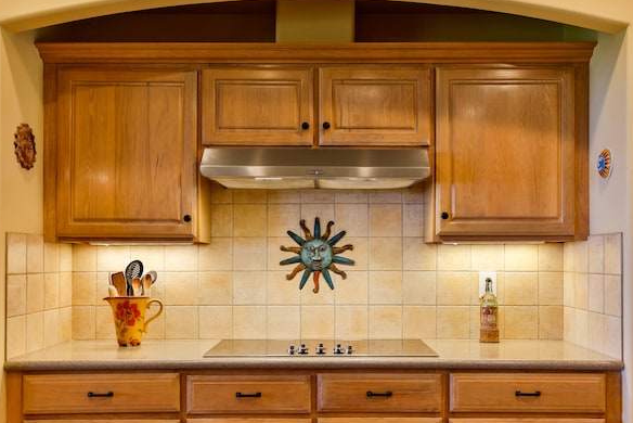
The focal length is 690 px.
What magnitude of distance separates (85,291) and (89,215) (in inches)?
19.7

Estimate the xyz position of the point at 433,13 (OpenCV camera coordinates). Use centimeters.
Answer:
(56, -96, 333)

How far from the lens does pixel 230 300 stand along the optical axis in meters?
3.24

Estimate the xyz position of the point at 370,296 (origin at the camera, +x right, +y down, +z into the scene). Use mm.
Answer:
(252, 400, 3237)

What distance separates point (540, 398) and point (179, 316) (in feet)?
5.35

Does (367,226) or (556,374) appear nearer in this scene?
(556,374)

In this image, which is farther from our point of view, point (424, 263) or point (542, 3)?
point (424, 263)

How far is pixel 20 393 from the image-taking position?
2.64m

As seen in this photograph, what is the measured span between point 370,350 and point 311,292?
0.49m

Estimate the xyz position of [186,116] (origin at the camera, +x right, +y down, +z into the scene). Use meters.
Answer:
(-0.55, -0.40, 2.93)

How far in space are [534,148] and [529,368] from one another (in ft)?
3.00

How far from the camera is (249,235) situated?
326 cm

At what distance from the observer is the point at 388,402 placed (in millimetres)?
2644

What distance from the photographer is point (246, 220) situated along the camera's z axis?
326 cm

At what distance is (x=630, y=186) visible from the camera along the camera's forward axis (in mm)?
2599

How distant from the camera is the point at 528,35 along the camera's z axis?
3.28 meters

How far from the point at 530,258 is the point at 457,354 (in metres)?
0.72

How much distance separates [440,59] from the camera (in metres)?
2.93

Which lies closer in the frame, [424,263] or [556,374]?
[556,374]

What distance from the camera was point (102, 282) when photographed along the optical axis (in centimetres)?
325

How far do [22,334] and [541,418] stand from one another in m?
2.07
